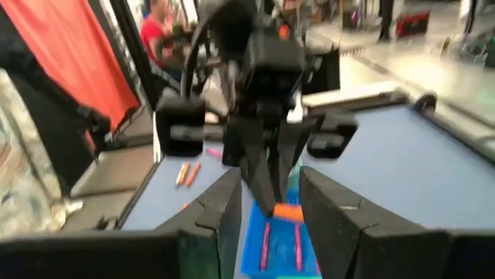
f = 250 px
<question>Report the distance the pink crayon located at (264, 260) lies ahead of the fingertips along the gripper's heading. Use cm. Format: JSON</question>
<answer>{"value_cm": 18.8}</answer>
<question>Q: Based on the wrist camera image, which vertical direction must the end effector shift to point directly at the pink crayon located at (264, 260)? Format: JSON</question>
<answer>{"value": "down"}</answer>
